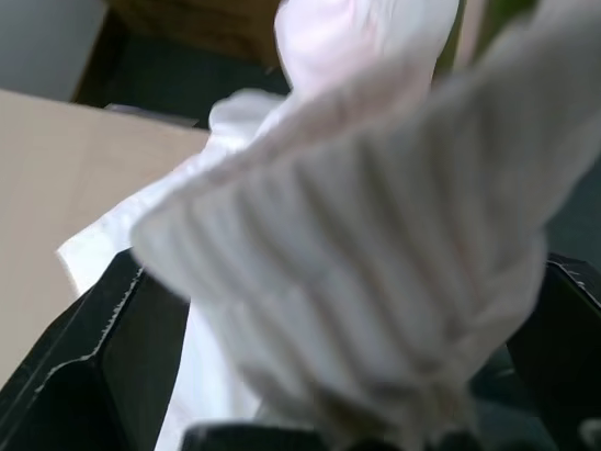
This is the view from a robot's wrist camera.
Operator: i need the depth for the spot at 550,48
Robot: 0.077 m
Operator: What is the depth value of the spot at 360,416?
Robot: 0.061 m
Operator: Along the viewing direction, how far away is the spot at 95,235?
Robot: 0.270 m
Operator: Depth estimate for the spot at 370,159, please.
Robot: 0.076 m
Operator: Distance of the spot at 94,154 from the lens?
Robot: 0.310 m
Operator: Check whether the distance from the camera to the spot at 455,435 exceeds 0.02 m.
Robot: yes
